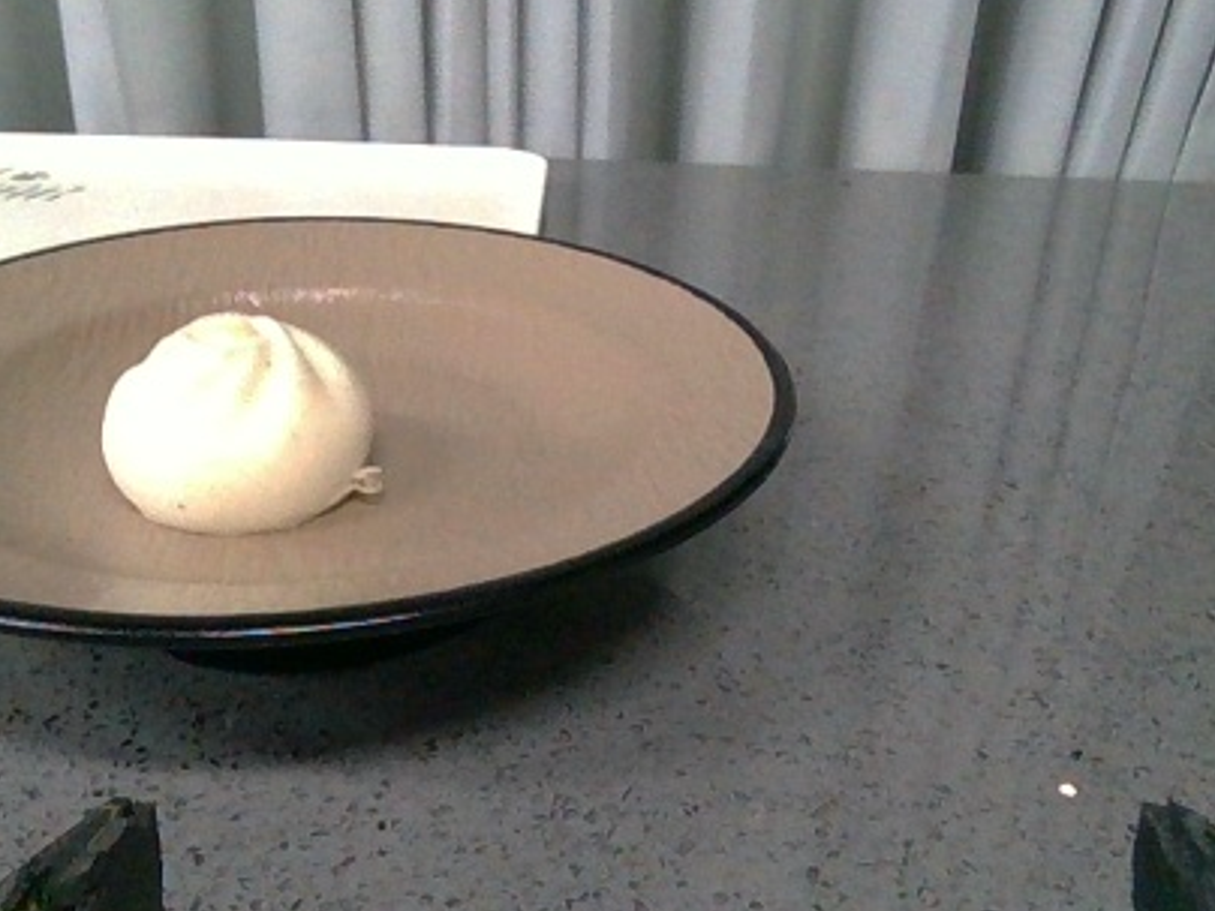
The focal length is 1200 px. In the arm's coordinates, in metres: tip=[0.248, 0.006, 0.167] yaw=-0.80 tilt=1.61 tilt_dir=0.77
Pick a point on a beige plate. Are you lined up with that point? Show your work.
Beige plate: at (554, 386)
Going straight down, the gripper lands: below the picture
Gap right in the picture ≈ -0.002 m
Gap up in the picture ≈ 0.217 m
Picture right, in the arm's axes = (cos(yaw), sin(yaw)) = (cos(-0.80), sin(-0.80)) = (0.697, -0.717)
Picture up, in the arm's axes = (-sin(yaw), cos(yaw)) = (0.717, 0.697)
Move = gap right × picture right + gap up × picture up = -0.002 × (0.697, -0.717) + 0.217 × (0.717, 0.697) = (0.154, 0.153) m
Target = tip + move = (0.248, 0.006) + (0.154, 0.153) = (0.402, 0.159) m
Length of the move = √(0.154² + 0.153²) = 0.217 m
Lined up (within 0.02 m)? 0.217 ≥ 0.02, so no
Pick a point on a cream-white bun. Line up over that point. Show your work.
Cream-white bun: at (239, 422)
Going straight down, the gripper lands: below the picture
Gap right in the picture ≈ -0.065 m
Gap up in the picture ≈ 0.143 m
Picture right, in the arm's axes = (cos(yaw), sin(yaw)) = (cos(-0.80), sin(-0.80)) = (0.697, -0.717)
Picture up, in the arm's axes = (-sin(yaw), cos(yaw)) = (0.717, 0.697)
Move = gap right × picture right + gap up × picture up = -0.065 × (0.697, -0.717) + 0.143 × (0.717, 0.697) = (0.057, 0.146) m
Target = tip + move = (0.248, 0.006) + (0.057, 0.146) = (0.305, 0.152) m
Length of the move = √(0.057² + 0.146²) = 0.157 m
Already lined up (within 0.02 m)? 0.157 ≥ 0.02, so no
